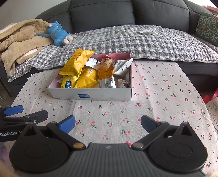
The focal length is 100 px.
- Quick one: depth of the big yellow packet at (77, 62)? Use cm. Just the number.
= 26.9
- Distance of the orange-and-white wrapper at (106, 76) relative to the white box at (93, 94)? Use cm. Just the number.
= 6.0
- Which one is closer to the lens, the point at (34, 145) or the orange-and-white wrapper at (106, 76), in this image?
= point at (34, 145)
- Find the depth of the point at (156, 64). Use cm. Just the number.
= 36.9
